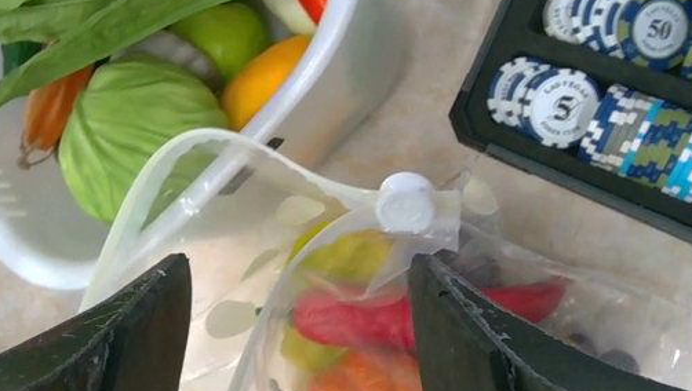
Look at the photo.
[INFO] point column 94, row 276/point column 0, row 200 farther from lens: point column 0, row 200
[INFO] camera depth of point column 586, row 61 (centimetres): 30.1
[INFO] point column 612, row 373-point column 272, row 37 closer to camera: point column 612, row 373
[INFO] point column 612, row 373 to point column 0, row 200 dist (centimetres): 35.5
[INFO] point column 19, row 29 camera distance (centimetres): 31.2
[INFO] Euclidean distance point column 536, row 57 to point column 272, row 37 (centimetres): 18.4
